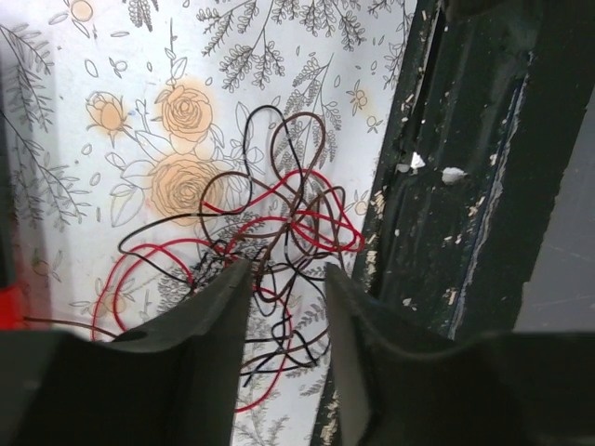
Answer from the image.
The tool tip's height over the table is 7 cm.
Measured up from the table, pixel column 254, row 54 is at 0 cm.
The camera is 21 cm above the table.
